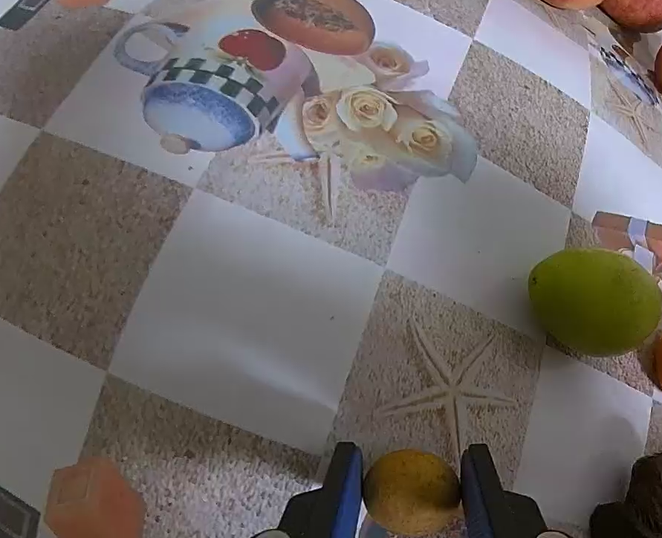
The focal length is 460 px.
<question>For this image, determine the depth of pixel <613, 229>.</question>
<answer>About 6.8 inches.</answer>
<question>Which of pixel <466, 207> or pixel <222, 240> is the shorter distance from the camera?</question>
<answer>Pixel <222, 240>.</answer>
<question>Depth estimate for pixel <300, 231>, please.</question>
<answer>About 5.6 inches.</answer>
